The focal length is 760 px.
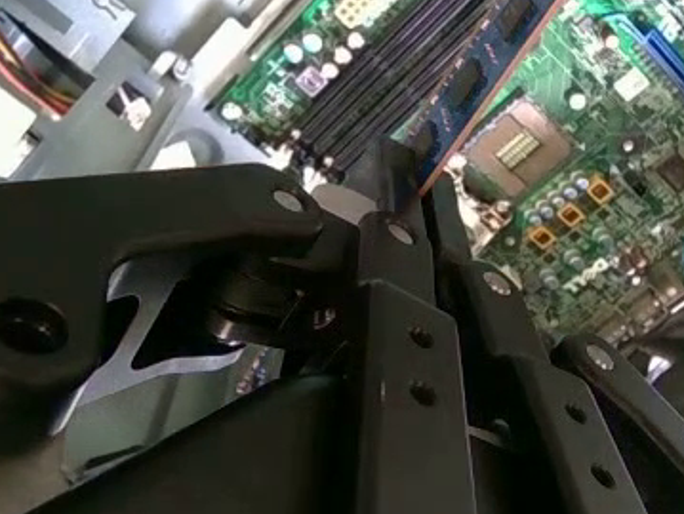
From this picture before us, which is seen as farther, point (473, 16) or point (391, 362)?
point (473, 16)

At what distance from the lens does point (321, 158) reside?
0.36 m

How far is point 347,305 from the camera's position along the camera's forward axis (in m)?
0.10

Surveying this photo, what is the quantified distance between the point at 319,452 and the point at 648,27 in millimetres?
305

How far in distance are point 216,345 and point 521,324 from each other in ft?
0.15

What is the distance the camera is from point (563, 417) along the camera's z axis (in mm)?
90

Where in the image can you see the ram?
[500,59]

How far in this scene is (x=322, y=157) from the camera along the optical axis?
0.36m

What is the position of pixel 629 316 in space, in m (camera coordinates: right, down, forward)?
(0.158, 0.033, 0.411)

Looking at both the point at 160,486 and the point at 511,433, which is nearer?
the point at 160,486

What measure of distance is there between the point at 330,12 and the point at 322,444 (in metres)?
0.27

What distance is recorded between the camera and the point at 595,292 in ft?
1.32

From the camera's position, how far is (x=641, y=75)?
1.102ft

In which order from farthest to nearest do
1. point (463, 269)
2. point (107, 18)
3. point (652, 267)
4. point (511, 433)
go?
1. point (652, 267)
2. point (107, 18)
3. point (463, 269)
4. point (511, 433)

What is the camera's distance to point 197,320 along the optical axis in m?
0.11

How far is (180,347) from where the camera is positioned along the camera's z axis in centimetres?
11.0

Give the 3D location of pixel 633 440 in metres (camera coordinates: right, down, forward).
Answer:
(0.040, 0.025, 0.104)

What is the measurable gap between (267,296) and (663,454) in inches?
2.30
